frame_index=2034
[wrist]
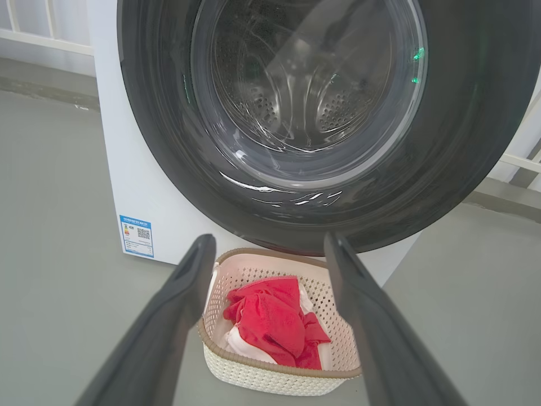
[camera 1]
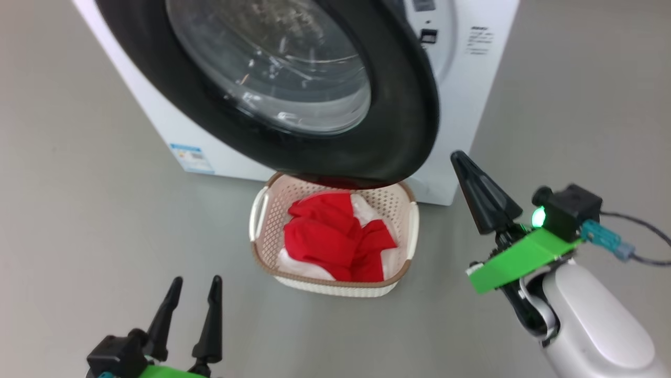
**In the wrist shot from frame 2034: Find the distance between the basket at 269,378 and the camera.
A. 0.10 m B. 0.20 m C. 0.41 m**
C

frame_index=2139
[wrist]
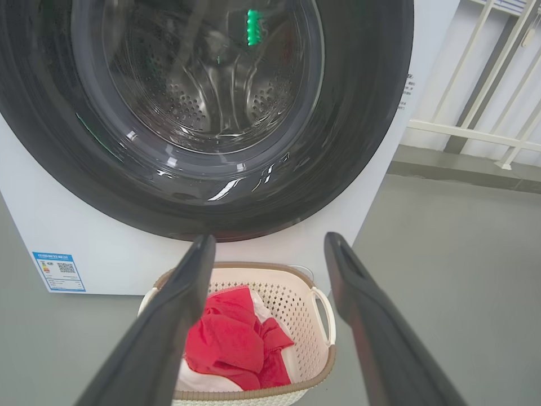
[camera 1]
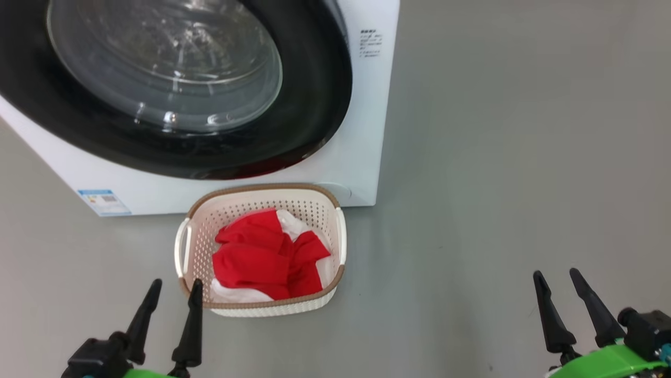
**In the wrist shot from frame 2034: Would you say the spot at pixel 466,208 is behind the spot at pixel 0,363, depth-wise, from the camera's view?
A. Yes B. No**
A

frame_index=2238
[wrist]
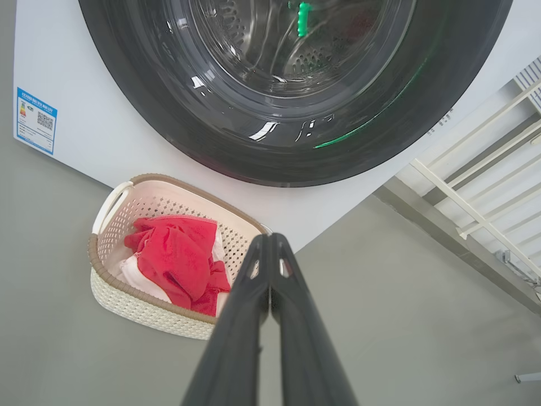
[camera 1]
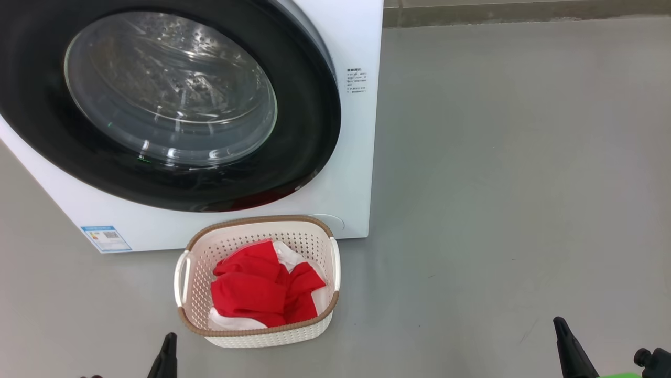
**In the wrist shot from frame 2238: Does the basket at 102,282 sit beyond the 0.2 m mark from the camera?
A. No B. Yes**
B

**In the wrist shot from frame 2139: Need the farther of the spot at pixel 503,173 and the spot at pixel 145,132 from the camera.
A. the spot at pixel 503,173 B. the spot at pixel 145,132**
A

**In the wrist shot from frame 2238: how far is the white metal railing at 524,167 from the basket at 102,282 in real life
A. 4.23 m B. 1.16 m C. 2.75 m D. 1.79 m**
D

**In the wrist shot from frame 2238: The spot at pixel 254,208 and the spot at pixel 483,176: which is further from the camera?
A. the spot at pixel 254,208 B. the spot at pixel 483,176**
B

